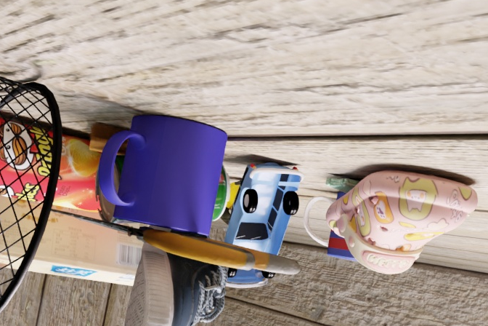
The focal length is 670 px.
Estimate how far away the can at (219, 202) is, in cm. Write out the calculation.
Opposite edges: (98, 188), (230, 204)
Real span parallel to the image plane ≈ 13.2 cm
Span in pixels = √((230 - 98)² + (204 - 188)²) = 133 px
Distance from the camera = focal length × real span / span in pixels = 670 × 13.2 / 133 = 66.5 cm
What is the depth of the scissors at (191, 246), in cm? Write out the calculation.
Opposite edges: (51, 210), (299, 272)
Real span parallel to the image plane ≈ 20.6 cm
Span in pixels = √((299 - 51)² + (272 - 210)²) = 256 px
Distance from the camera = focal length × real span / span in pixels = 670 × 20.6 / 256 = 53.9 cm
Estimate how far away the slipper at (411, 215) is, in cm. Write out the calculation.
Opposite edges: (362, 265), (464, 183)
Real span parallel to the image plane ≈ 12.0 cm
Span in pixels = √((464 - 362)² + (265 - 183)²) = 131 px
Distance from the camera = focal length × real span / span in pixels = 670 × 12.0 / 131 = 61.4 cm
